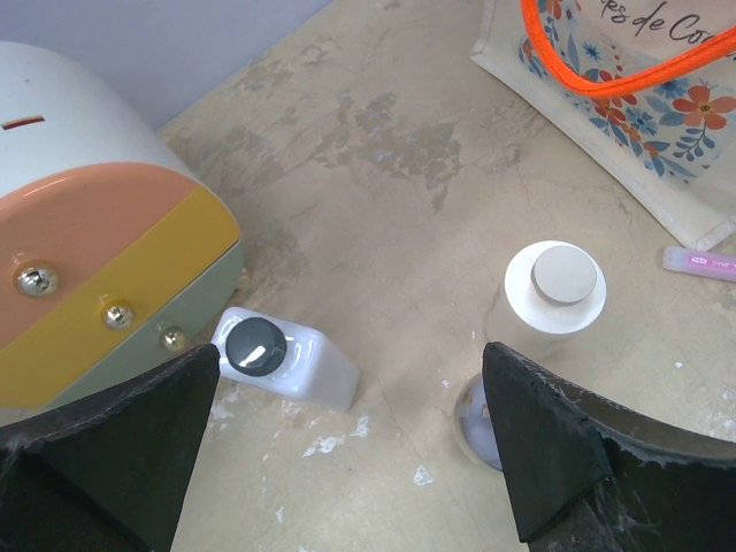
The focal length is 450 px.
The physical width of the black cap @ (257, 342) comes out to 3.4 centimeters.
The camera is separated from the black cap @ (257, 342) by 27.0 centimeters.
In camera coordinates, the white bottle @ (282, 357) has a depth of 27.7 centimeters.
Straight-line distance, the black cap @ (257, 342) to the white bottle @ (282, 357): 1.9 centimeters.
